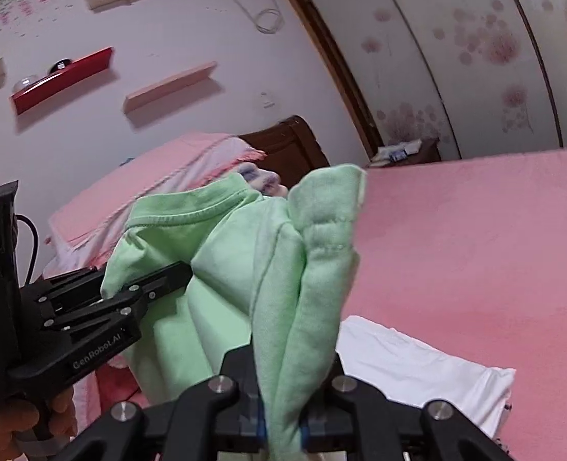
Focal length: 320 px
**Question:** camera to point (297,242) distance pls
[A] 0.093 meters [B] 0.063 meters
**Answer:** A

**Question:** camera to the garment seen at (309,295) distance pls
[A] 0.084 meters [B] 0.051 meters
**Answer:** A

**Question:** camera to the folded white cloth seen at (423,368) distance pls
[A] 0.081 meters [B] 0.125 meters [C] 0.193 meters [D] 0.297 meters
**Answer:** D

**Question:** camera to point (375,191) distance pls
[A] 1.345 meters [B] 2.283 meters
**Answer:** A

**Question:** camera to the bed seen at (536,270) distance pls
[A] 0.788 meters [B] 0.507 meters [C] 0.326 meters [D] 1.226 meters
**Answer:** B

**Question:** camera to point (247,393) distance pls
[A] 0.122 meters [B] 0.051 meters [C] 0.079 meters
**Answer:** C

